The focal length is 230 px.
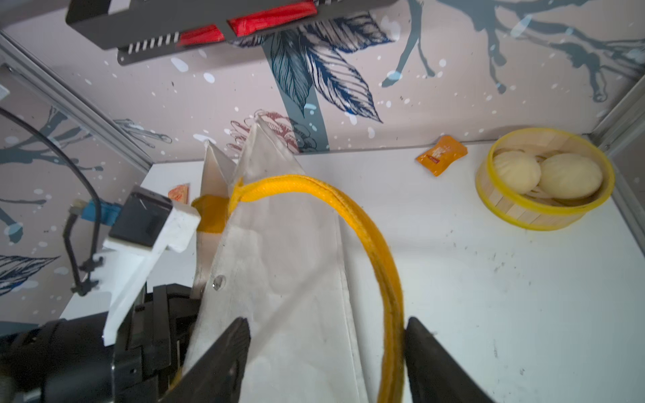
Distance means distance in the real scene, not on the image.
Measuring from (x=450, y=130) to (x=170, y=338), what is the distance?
2.005 feet

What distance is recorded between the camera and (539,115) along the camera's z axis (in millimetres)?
480

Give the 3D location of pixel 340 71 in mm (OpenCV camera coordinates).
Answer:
(38, -251, 476)

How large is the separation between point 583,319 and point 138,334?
0.526 m

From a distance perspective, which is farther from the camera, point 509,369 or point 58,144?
point 58,144

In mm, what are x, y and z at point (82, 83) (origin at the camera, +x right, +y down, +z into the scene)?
(-612, -275, 574)

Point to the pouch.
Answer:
[286, 279]

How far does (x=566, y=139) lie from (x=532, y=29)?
18.4 cm

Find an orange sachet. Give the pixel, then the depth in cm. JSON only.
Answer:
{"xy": [441, 155], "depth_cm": 49.0}

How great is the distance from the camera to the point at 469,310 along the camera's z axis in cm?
35.4

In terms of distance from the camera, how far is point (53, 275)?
552 mm

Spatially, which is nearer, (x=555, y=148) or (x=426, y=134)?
(x=555, y=148)

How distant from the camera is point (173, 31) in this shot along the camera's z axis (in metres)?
0.271

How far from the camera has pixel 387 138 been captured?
1.908 ft

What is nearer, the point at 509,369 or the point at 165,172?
the point at 509,369

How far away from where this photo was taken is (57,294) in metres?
0.552

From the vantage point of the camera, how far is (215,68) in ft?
1.663

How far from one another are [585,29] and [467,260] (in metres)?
0.394

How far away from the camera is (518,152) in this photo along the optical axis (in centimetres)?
39.5
